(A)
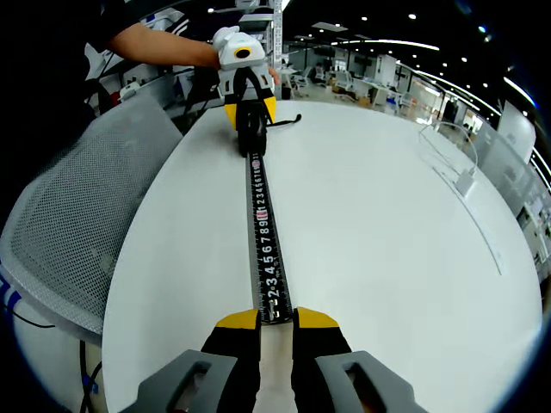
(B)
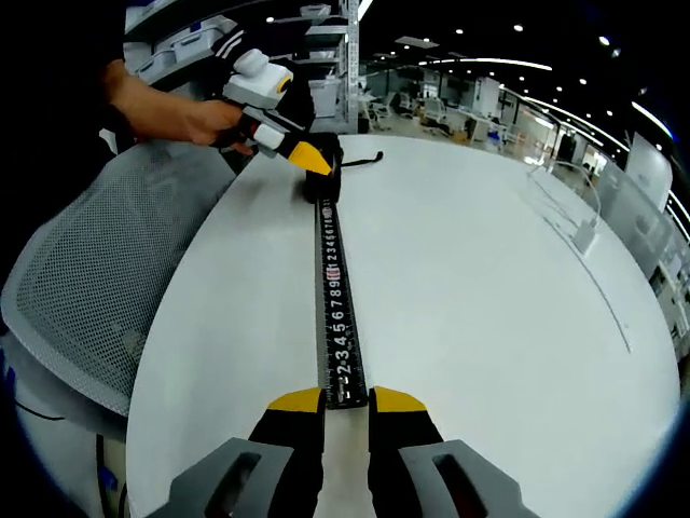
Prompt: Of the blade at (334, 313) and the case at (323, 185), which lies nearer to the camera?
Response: The blade

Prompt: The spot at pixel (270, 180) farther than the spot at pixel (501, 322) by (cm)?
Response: 17.8 cm

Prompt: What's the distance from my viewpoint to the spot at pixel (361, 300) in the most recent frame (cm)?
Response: 18.2 cm

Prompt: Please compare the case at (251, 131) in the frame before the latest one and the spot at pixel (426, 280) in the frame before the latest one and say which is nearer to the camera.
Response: The spot at pixel (426, 280) in the frame before the latest one

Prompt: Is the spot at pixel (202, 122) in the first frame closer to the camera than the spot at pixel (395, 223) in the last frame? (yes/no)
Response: No

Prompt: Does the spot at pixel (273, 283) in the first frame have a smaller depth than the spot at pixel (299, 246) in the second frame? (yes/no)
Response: Yes

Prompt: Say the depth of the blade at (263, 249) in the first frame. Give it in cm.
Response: 15.8 cm

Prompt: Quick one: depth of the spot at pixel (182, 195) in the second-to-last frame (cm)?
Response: 22.1 cm

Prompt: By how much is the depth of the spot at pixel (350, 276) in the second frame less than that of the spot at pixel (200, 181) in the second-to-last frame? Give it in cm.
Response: 4.1 cm

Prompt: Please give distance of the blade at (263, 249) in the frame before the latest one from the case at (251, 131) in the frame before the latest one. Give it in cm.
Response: 18.8 cm

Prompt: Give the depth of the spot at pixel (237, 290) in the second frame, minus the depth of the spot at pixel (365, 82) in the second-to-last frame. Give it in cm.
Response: -285.0 cm

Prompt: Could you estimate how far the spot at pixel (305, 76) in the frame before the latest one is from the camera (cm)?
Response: 399.6 cm

